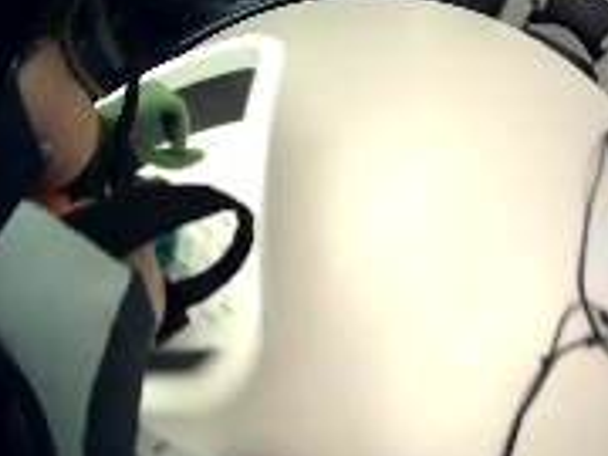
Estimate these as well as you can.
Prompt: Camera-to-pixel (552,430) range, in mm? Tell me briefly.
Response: Roughly 147 mm.

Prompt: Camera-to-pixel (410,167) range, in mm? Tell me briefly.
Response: Roughly 279 mm.

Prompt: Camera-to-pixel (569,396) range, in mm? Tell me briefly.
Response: Roughly 153 mm.

